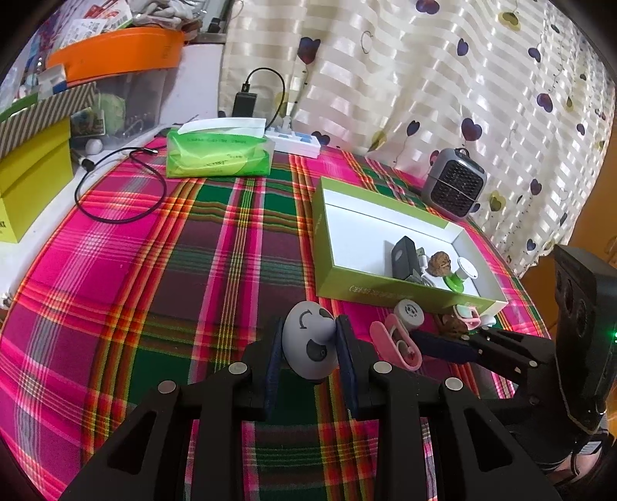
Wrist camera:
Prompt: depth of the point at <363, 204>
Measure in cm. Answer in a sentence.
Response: In this image, the depth of the point at <363, 204> is roughly 29.1 cm.

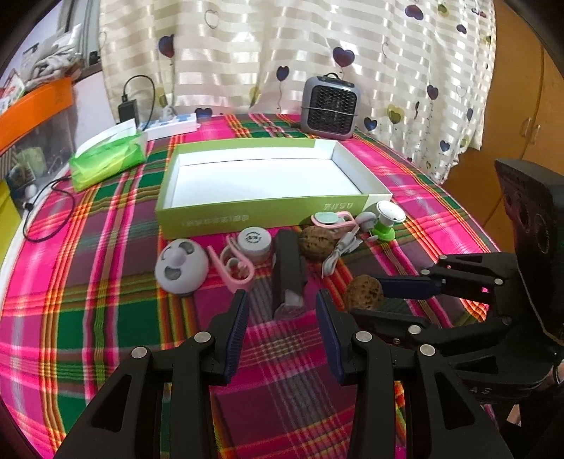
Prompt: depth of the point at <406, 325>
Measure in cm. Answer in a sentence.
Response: In this image, the depth of the point at <406, 325> is roughly 10.5 cm.

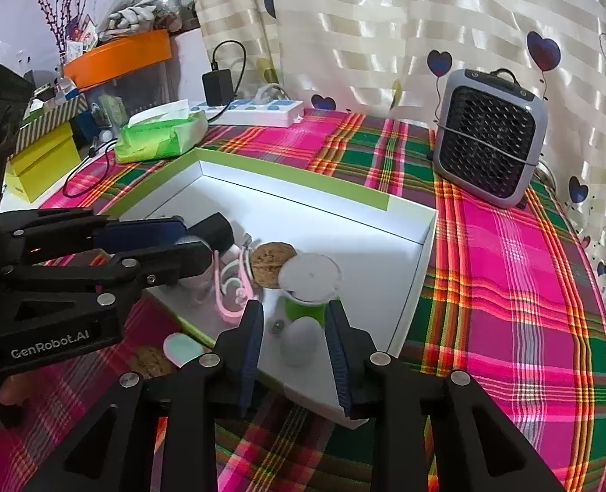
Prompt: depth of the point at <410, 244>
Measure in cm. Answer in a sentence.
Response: In this image, the depth of the point at <410, 244> is roughly 19.6 cm.

